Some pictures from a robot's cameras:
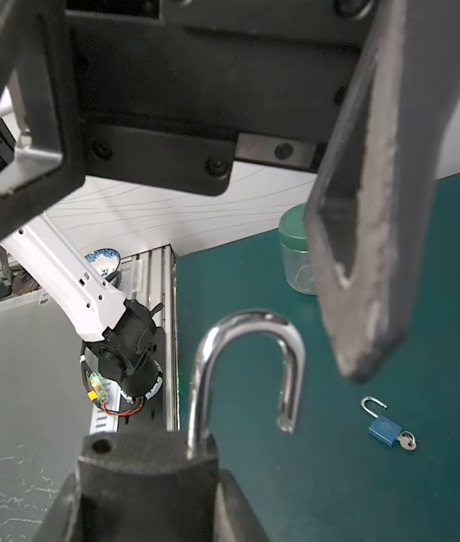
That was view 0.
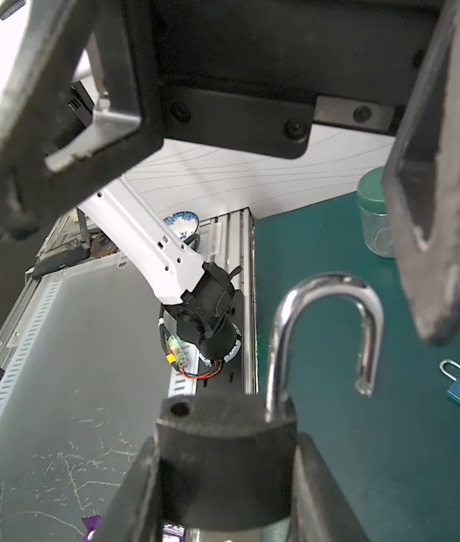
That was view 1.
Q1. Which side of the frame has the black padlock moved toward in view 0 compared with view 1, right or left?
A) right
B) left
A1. B

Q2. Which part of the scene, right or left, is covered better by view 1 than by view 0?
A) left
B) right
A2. A

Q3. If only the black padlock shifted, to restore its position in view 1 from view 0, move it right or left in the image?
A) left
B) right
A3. B

